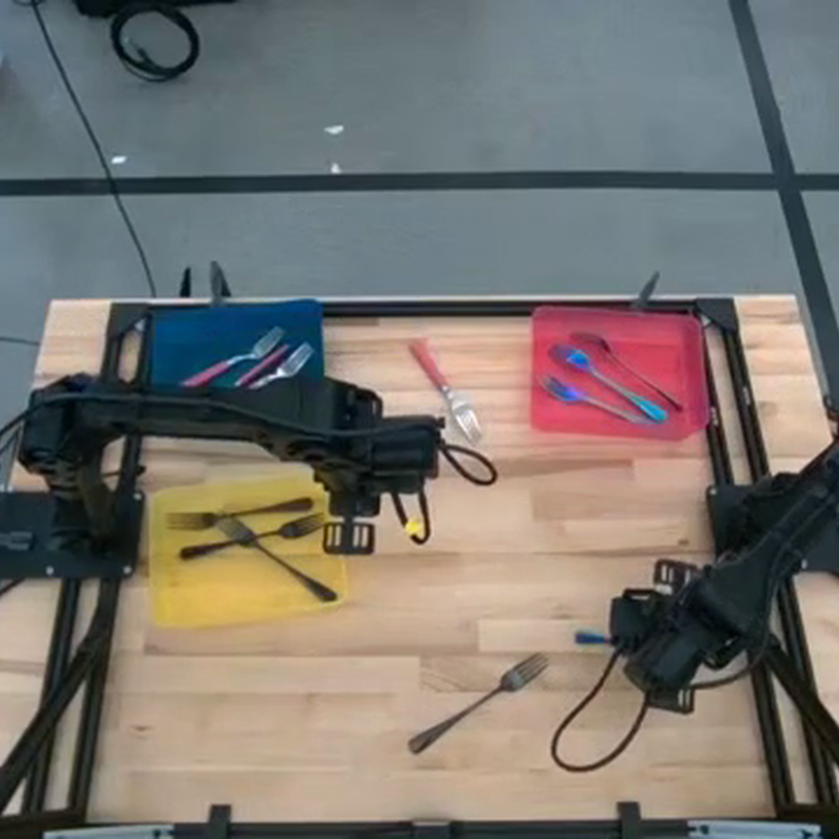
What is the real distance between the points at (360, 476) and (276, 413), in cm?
14.8
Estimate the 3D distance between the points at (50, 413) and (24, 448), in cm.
3.8
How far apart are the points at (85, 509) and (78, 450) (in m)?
0.227
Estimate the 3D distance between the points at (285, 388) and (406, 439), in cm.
12.3
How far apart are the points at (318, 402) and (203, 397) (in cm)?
10.1
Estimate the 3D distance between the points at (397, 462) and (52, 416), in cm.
32.2
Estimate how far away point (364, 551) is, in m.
0.792
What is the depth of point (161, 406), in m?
0.650
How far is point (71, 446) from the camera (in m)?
0.662
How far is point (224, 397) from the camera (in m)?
0.661
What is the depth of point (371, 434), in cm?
70.2
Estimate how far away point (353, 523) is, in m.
0.802
